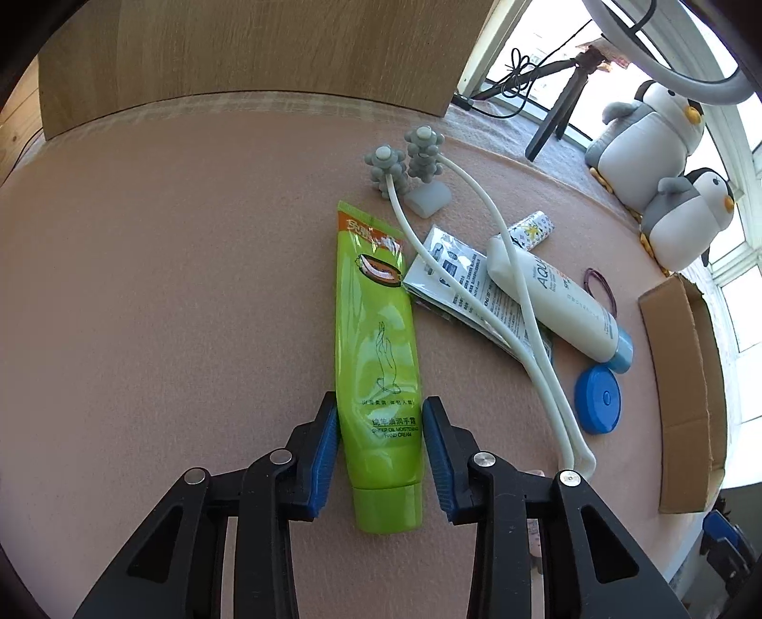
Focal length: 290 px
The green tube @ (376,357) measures 0.034 m across.
